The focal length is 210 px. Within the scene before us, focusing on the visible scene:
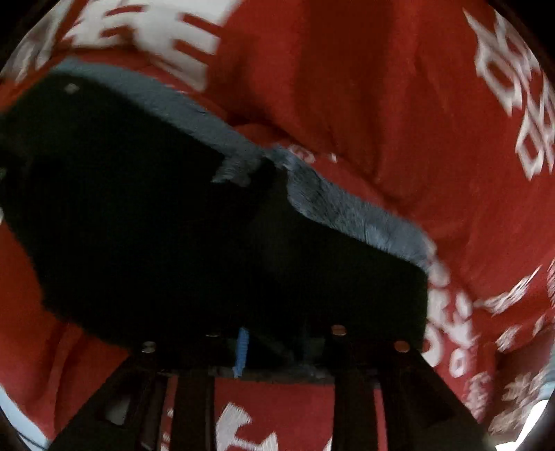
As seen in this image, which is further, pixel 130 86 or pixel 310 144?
pixel 310 144

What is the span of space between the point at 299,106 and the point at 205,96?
112mm

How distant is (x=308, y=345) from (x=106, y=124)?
194mm

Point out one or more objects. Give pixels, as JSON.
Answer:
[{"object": "dark fabric", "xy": [180, 222]}]

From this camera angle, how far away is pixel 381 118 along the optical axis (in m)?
0.165

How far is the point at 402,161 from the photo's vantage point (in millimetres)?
191

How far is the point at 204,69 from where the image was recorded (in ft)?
0.535

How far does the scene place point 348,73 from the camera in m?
0.142

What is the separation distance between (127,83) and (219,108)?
0.376 feet

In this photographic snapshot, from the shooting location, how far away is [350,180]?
24.2 centimetres

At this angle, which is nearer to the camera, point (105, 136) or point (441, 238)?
point (105, 136)

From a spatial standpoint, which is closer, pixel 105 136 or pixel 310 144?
pixel 105 136

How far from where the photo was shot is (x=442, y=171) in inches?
6.85

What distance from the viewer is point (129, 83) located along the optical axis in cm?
11.7

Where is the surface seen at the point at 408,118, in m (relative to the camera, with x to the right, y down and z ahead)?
(0.130, -0.112, 0.152)

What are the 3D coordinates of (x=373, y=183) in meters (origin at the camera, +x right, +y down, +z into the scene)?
(0.129, -0.068, 0.246)

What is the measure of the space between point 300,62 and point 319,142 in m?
0.093

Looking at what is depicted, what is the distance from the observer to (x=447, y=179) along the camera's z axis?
0.178 m
